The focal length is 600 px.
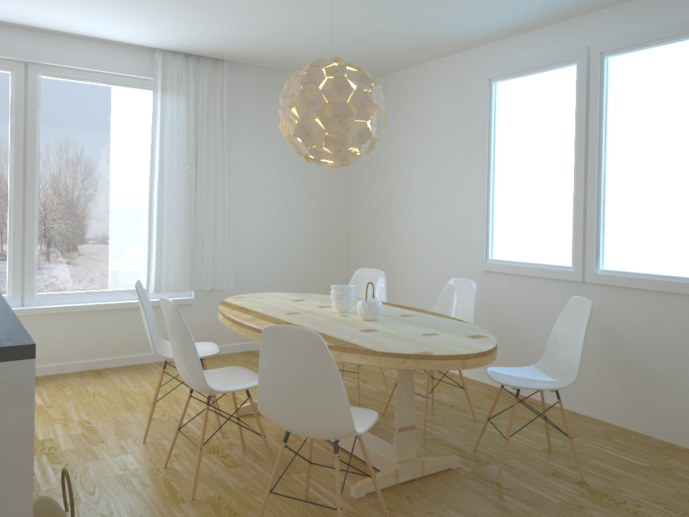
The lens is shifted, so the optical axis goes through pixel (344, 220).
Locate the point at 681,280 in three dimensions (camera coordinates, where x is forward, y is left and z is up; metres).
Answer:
(3.47, -1.96, -0.35)

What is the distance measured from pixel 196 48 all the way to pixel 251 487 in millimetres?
3593

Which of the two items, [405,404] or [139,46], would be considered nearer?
[405,404]

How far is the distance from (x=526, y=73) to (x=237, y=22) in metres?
2.16

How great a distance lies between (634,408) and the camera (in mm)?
3723

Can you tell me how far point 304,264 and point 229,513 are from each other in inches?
139

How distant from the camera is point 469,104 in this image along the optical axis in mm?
4923

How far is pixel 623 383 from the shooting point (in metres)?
3.78

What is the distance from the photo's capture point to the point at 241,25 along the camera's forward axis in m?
4.42

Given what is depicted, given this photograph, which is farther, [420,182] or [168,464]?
[420,182]

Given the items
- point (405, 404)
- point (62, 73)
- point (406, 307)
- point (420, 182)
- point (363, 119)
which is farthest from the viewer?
point (420, 182)

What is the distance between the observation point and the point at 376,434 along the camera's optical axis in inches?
141

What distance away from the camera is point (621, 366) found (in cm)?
380

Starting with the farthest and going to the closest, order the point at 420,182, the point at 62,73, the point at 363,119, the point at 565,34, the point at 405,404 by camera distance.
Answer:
the point at 420,182 > the point at 62,73 > the point at 565,34 > the point at 363,119 > the point at 405,404

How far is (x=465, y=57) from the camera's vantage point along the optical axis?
195 inches

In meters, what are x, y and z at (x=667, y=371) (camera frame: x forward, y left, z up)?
(3.56, -1.93, -0.90)

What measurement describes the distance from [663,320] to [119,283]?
13.6ft

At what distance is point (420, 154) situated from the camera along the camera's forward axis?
17.8 feet

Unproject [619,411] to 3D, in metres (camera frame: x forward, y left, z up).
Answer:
(3.81, -1.76, -1.22)

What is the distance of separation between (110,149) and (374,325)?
3069 mm

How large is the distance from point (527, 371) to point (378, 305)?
911mm

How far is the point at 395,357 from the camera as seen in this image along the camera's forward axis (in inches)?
101
